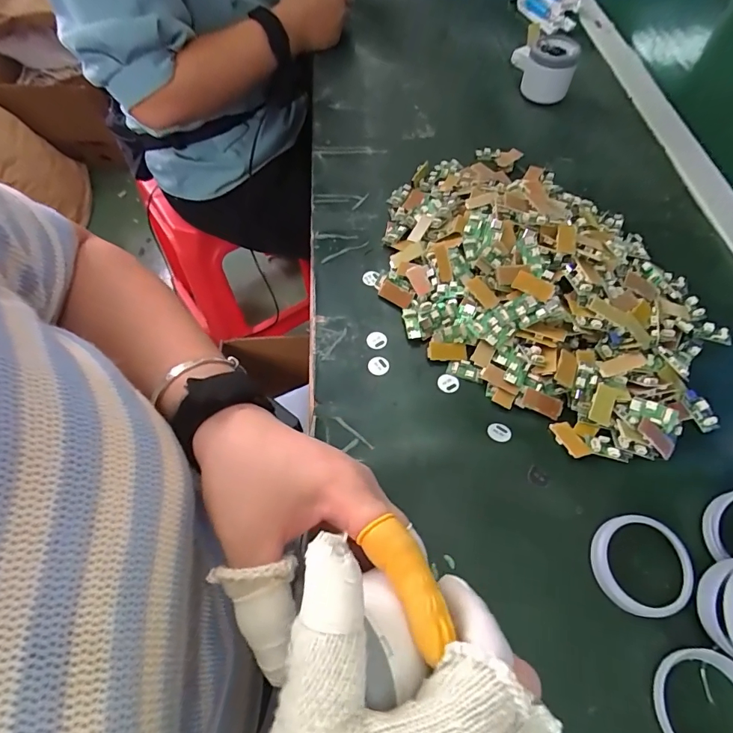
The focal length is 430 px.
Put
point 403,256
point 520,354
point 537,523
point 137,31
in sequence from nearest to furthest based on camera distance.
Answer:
point 537,523
point 520,354
point 403,256
point 137,31

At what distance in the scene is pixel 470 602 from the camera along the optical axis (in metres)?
0.185

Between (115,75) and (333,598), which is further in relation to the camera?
(115,75)

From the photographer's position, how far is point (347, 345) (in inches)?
14.28

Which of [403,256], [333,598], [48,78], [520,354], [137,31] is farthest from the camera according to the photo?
[48,78]

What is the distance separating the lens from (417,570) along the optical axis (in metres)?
0.177

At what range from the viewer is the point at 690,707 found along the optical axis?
24.0 centimetres

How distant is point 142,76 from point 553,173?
476 mm

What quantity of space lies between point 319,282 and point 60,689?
12.53 inches

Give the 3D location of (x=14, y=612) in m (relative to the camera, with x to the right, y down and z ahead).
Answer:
(-0.114, 0.080, 0.144)

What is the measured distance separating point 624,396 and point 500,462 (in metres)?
0.109

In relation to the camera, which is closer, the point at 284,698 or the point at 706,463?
the point at 284,698

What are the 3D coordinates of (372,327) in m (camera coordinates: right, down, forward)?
(0.006, -0.033, 0.369)

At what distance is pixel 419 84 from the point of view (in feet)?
1.893

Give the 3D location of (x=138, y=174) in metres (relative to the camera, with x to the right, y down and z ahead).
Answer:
(-0.411, -0.348, 0.801)

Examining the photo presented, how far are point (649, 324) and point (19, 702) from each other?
42.3 cm

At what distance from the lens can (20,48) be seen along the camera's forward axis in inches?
61.71

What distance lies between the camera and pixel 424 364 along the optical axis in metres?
0.354

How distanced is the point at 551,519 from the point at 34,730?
27.3 cm

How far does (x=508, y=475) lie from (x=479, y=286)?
6.11 inches

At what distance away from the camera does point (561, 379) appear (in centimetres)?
32.1

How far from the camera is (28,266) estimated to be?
0.797 ft

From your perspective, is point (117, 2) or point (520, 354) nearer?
point (520, 354)
